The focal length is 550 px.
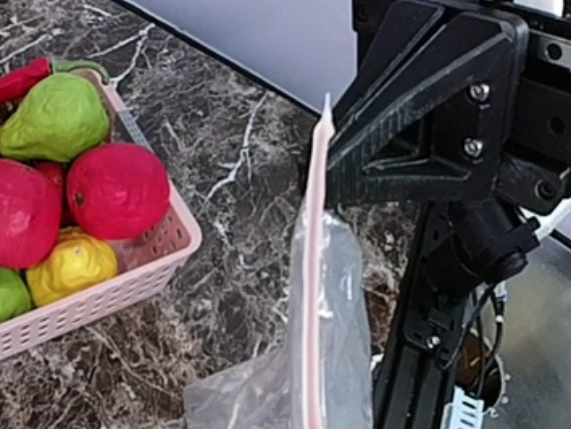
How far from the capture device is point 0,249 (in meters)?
0.33

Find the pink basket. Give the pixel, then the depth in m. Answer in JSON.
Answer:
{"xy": [20, 326], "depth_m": 0.329}

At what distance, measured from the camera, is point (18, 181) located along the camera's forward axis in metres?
0.34

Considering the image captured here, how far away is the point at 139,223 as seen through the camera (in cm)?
39.5

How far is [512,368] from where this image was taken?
576 millimetres

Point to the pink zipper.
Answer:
[313,287]

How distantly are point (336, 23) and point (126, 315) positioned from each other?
433mm

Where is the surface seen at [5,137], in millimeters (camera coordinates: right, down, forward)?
(-213, -56, 381)

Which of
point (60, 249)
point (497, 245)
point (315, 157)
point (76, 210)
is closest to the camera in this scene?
point (315, 157)

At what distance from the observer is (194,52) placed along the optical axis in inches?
26.22

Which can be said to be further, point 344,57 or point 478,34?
point 344,57

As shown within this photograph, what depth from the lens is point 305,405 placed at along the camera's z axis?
104mm

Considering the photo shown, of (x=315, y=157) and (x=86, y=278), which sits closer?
(x=315, y=157)

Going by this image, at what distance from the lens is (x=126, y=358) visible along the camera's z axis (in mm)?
421

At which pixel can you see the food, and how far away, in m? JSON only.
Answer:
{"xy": [5, 213], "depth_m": 0.326}

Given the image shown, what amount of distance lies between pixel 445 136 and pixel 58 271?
0.28m

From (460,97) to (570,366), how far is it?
585mm

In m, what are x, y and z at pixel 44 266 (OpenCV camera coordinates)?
(-0.171, 0.038, 0.366)

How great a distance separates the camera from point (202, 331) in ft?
1.52

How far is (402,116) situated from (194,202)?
40.2cm
